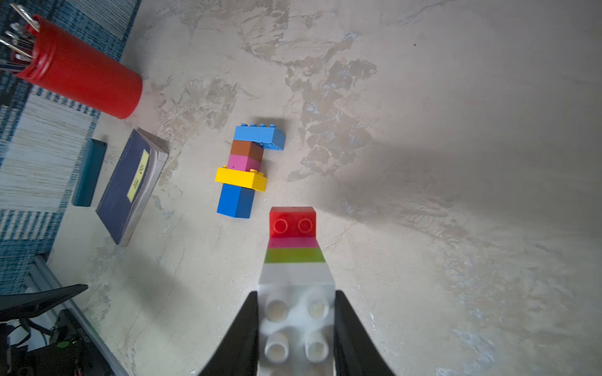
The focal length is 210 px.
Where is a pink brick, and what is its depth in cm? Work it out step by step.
Pixel: (239, 162)
Edge pixels: (228, 161), (260, 165)
Span in the image = sqrt((260 - 228)**2 + (165 - 161)**2) = 32 px
Physical span ~ 4.4 cm
Distance = focal length * physical span / span in the image = 210 * 4.4 / 32 = 28.9 cm
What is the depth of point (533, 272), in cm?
17.8
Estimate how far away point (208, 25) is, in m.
0.417
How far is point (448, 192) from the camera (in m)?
0.213
